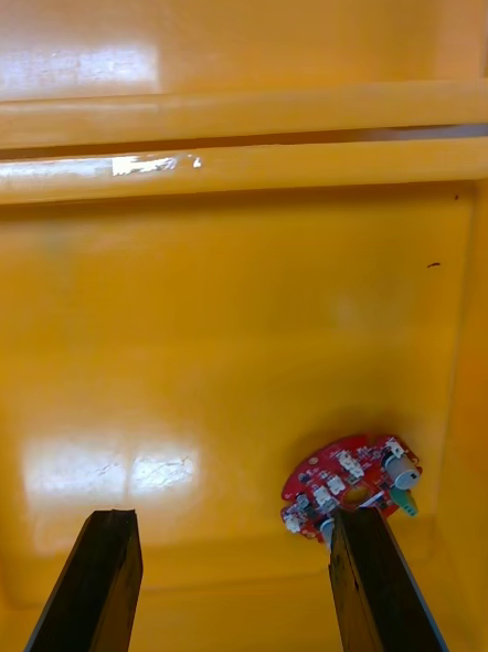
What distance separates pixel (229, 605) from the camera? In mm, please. The camera is 300 mm from pixel (229, 605).
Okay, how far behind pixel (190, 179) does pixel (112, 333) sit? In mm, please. The gap is 84 mm.
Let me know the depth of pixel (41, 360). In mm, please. 242 mm or so.
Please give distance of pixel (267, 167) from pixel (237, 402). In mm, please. They're about 148 mm apart.
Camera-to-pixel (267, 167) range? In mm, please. Depth: 157 mm.
